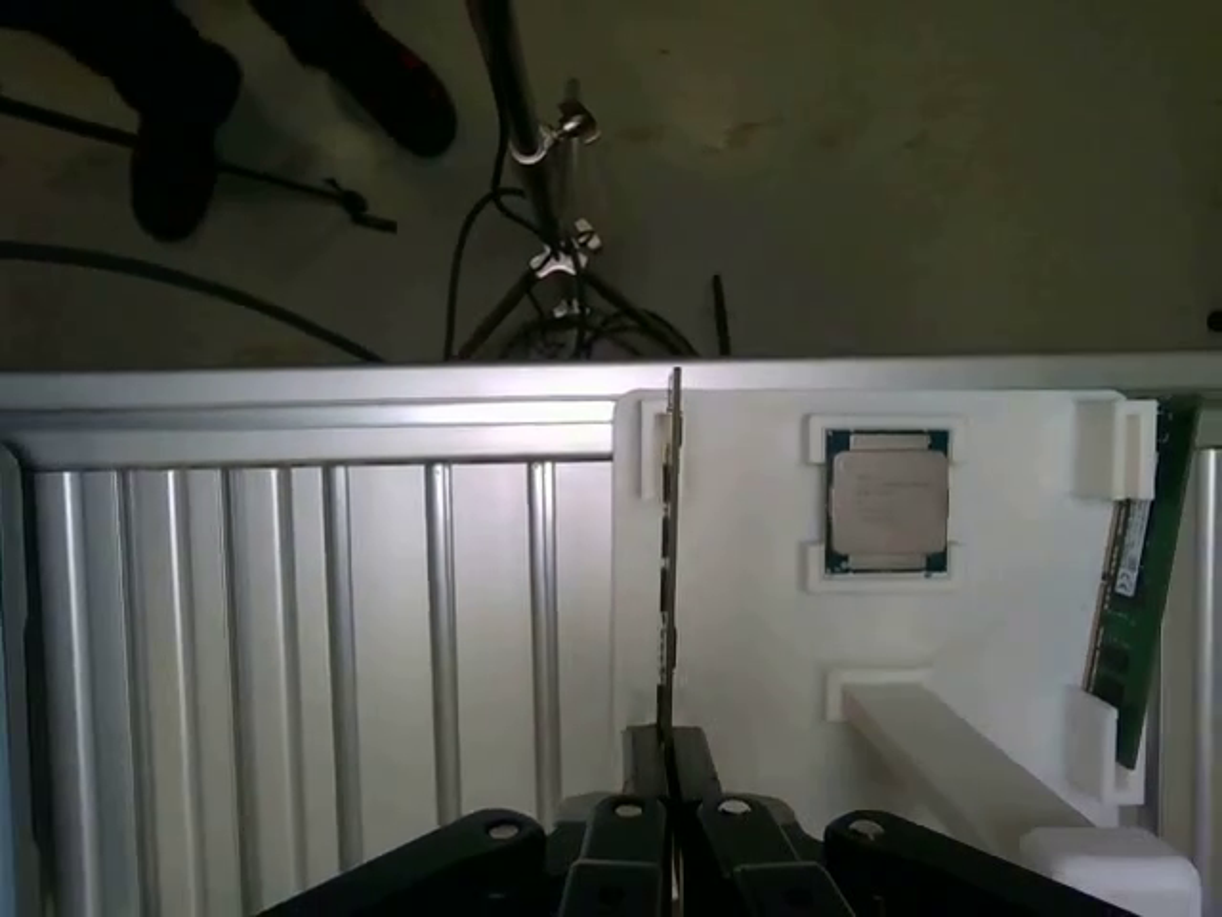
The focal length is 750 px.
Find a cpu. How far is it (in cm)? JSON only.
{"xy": [888, 501], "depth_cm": 26.6}
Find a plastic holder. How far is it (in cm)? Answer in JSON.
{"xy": [764, 574], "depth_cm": 27.8}
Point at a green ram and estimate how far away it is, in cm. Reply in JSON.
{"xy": [1127, 574], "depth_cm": 27.0}
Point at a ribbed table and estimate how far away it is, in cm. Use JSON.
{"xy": [287, 631], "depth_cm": 28.7}
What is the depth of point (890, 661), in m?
0.279
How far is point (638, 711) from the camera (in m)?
0.282
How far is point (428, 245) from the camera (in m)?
1.151
